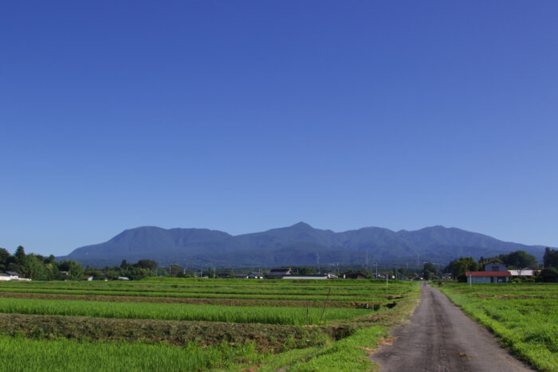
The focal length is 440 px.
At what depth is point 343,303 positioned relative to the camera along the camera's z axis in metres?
43.5

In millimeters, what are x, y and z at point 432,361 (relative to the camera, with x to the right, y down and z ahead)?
(5011, 5727, 14398)

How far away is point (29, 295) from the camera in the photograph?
51250 mm

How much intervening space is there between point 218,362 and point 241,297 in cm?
3564

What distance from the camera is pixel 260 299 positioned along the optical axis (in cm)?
4950

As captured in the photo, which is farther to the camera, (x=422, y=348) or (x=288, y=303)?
(x=288, y=303)

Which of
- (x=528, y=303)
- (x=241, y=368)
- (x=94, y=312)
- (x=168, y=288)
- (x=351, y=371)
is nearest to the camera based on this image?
(x=351, y=371)

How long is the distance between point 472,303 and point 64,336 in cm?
3516

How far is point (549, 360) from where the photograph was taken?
1363cm

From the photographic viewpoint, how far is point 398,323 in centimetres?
2481

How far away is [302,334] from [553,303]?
94.1 ft

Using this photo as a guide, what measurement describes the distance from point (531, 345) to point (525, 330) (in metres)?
3.50

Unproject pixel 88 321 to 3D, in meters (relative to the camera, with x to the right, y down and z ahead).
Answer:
(-9.96, 7.10, 23.11)

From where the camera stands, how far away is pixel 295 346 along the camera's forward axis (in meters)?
18.9

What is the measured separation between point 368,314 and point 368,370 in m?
20.1

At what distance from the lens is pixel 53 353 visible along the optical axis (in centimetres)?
1659

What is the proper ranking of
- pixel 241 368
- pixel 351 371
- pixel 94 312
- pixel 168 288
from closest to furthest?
pixel 351 371 < pixel 241 368 < pixel 94 312 < pixel 168 288

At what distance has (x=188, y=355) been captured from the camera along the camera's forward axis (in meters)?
16.1

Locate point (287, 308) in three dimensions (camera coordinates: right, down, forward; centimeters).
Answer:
(67, 987, 3544)

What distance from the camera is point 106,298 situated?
4997 cm

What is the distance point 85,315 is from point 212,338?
51.2ft

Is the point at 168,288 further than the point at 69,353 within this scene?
Yes

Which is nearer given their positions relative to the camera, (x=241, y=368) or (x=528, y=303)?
(x=241, y=368)
